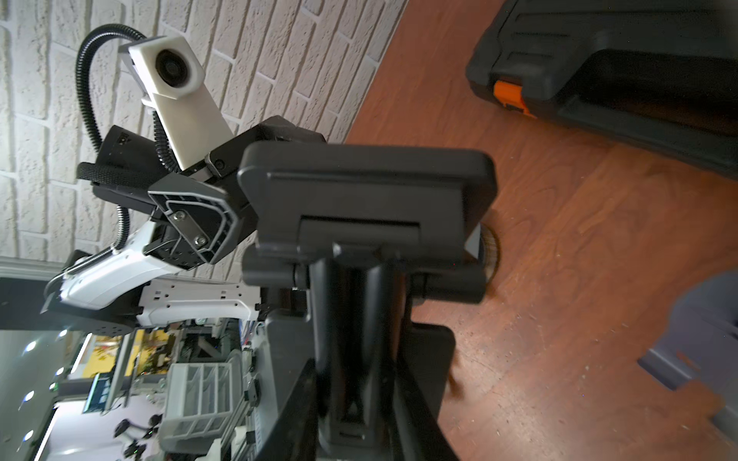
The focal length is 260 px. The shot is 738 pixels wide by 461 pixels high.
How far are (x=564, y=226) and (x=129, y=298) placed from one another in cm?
56.1

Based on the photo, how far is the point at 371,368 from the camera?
0.076 m

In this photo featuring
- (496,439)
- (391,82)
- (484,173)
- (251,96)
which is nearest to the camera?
(484,173)

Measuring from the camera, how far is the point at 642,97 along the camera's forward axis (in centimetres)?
22.1

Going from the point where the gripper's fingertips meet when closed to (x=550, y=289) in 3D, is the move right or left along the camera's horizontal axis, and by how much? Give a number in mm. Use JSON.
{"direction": "right", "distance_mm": 194}

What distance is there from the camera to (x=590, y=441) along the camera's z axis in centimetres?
21.6

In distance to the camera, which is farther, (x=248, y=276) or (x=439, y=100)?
(x=439, y=100)

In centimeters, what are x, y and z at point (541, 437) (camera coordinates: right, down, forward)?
(17.4, 18.4, 24.2)

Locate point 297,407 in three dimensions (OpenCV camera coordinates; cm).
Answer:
(-1.5, 4.2, 6.5)

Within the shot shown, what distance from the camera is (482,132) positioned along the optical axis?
353mm

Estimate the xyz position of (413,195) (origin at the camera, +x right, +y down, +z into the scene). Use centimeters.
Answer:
(1.4, -0.7, 6.3)

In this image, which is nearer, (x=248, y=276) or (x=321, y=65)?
(x=248, y=276)

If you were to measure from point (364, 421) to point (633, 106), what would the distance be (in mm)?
321

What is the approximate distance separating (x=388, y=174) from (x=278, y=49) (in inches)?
26.71

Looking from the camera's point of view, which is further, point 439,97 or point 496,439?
point 439,97

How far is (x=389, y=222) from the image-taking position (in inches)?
2.46

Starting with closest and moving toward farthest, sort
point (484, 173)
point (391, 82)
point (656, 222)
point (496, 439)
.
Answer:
point (484, 173)
point (656, 222)
point (496, 439)
point (391, 82)

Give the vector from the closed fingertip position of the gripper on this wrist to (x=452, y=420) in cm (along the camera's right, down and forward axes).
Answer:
(11.6, 16.9, 21.9)

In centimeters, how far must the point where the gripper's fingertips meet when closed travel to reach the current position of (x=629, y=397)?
25.1

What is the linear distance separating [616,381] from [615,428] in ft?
0.109

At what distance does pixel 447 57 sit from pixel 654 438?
478 millimetres

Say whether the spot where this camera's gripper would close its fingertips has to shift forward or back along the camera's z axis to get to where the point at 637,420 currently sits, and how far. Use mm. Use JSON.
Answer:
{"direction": "forward", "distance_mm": 103}

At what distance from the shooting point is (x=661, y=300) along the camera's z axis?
0.199m

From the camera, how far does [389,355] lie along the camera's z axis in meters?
0.075

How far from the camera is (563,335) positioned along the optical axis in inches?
9.57

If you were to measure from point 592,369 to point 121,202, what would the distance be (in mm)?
457

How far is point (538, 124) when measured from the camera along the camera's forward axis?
29.6cm
